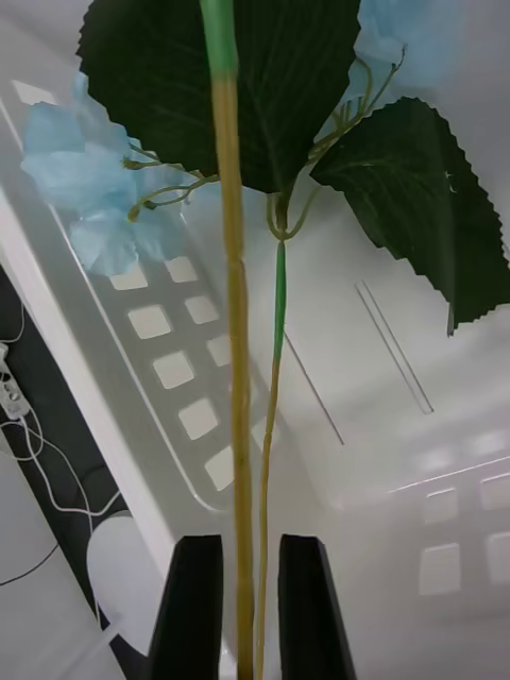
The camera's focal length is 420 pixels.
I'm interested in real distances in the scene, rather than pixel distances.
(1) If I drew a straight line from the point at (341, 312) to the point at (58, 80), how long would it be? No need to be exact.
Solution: Looks like 19cm.
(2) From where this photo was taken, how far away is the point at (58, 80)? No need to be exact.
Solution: 21cm or so.
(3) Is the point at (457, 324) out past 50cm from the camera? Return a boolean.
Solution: False
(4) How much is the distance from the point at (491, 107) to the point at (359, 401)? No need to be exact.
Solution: Estimated: 15cm.
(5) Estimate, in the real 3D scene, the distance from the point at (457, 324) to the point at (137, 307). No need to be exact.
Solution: 15cm
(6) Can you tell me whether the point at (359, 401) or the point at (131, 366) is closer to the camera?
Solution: The point at (131, 366), by the look of it.
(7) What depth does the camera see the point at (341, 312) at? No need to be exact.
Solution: I'd estimate 22cm.
